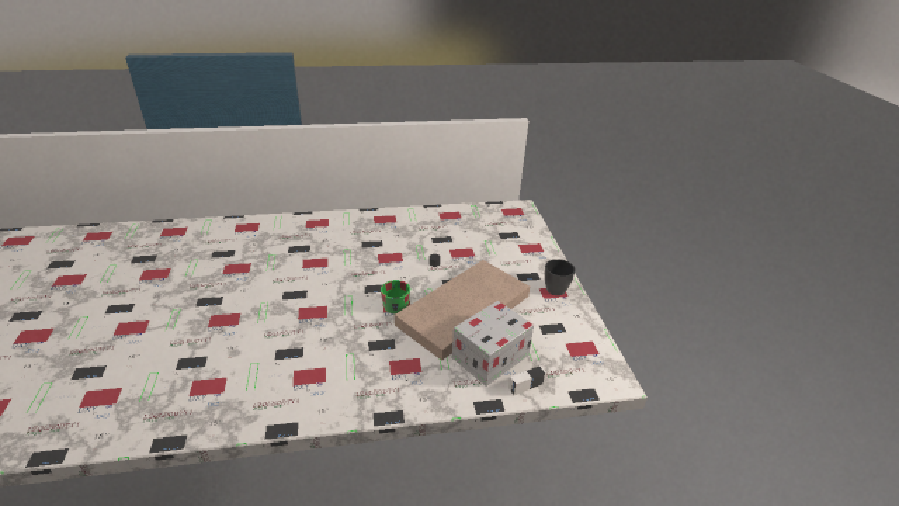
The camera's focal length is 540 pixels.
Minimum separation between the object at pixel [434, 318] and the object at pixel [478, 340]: 7 mm
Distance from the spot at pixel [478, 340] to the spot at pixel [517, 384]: 88 mm
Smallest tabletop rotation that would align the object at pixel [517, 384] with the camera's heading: 62°
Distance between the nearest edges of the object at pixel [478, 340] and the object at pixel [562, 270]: 145 mm
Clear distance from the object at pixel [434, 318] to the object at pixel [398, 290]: 11 mm
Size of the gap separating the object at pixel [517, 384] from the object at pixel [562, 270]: 203 mm
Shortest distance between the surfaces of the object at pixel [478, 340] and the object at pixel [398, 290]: 135 mm
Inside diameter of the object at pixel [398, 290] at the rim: 47 mm
